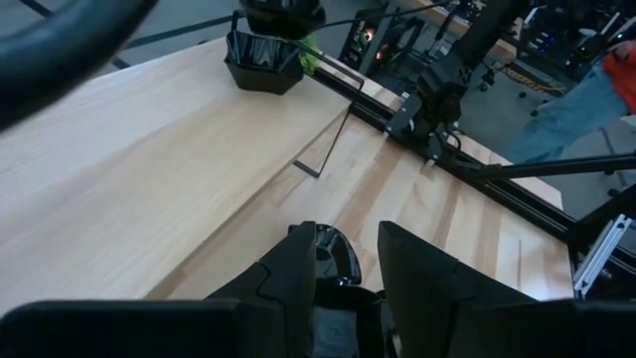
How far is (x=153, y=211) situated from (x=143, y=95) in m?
0.142

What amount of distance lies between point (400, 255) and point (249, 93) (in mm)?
326

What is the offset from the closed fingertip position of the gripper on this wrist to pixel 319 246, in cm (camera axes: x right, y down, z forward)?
(-1.1, 6.2, 29.7)

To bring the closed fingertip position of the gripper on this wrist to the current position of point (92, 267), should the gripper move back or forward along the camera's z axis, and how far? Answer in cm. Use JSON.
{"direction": "forward", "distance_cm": 7.9}

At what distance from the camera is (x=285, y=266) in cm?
7.2

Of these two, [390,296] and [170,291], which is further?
[170,291]

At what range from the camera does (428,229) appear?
0.531 metres

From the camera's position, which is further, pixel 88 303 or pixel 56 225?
pixel 56 225

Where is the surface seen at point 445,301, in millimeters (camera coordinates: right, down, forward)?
(24, 23, 62)

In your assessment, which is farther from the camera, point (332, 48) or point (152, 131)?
point (332, 48)

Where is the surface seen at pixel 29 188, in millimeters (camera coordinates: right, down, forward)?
(-191, 4, 209)

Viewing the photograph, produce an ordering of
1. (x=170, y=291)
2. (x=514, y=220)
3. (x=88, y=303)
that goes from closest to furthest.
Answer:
(x=88, y=303) < (x=170, y=291) < (x=514, y=220)

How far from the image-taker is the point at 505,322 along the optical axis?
4.5 centimetres

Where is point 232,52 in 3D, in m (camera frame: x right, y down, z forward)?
(-0.098, -0.145, 0.357)

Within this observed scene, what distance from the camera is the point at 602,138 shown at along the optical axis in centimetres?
329.9

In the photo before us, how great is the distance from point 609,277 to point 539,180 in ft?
0.776

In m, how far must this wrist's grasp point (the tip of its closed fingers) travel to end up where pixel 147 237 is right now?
0.164

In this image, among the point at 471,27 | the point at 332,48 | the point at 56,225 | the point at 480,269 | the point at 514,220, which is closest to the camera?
the point at 56,225

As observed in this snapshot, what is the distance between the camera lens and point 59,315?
3.5cm

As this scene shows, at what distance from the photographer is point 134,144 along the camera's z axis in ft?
0.864

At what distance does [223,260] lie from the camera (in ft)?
1.248

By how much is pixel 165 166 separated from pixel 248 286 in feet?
0.744

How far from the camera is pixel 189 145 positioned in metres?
0.283

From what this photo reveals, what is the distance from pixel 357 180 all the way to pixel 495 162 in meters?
0.388

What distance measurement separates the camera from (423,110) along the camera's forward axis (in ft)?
2.078

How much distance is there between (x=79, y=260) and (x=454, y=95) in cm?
59.9

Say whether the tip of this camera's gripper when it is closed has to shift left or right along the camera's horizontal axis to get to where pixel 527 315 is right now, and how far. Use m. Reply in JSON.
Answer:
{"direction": "right", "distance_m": 0.017}
